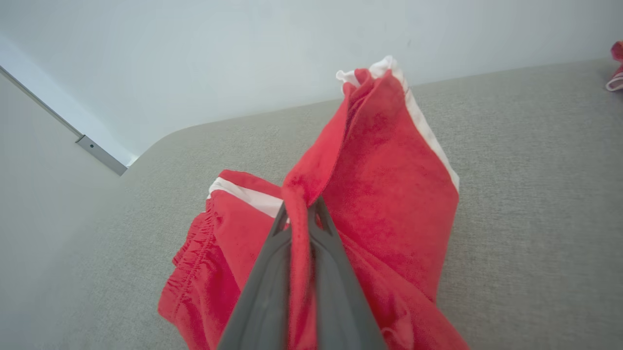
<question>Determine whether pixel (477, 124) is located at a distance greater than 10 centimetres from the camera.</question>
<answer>Yes</answer>
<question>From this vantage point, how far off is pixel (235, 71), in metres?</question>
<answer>0.545 metres from the camera.</answer>
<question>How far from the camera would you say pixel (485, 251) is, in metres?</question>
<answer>Depth: 0.144 metres.</answer>
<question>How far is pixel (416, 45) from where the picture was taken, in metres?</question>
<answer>Around 0.408 metres.</answer>
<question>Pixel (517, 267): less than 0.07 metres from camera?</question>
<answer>No</answer>
